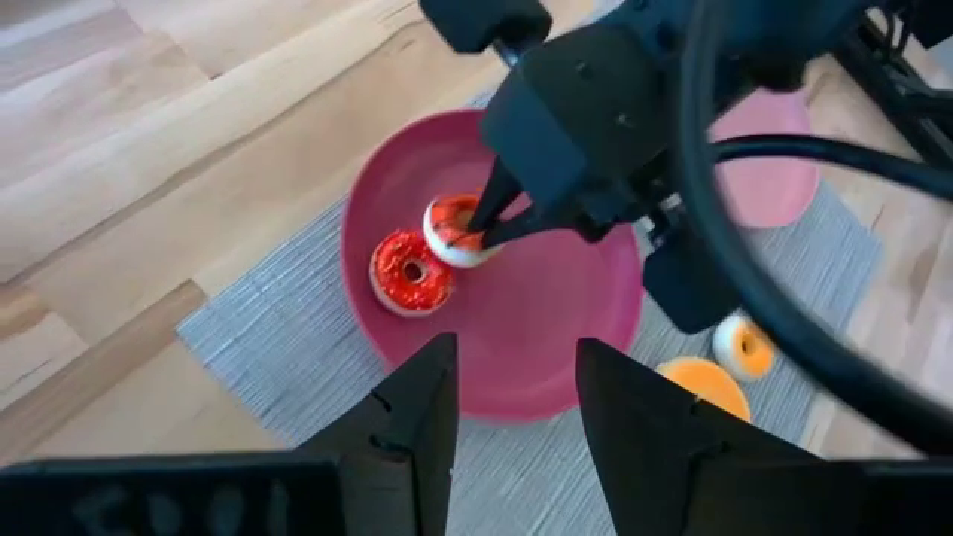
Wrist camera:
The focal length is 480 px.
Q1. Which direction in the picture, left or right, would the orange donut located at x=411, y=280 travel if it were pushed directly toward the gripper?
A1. Right

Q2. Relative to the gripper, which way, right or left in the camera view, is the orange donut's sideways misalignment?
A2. Left

